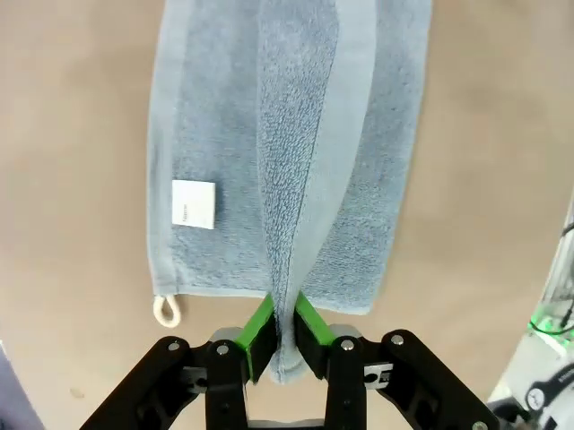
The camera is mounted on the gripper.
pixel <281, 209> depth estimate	13.6 centimetres
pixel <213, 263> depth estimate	23.0 centimetres
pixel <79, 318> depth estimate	24.1 centimetres
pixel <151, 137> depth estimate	19.9 centimetres
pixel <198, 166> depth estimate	20.7 centimetres
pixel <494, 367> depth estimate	29.3 centimetres
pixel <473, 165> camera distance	21.7 centimetres
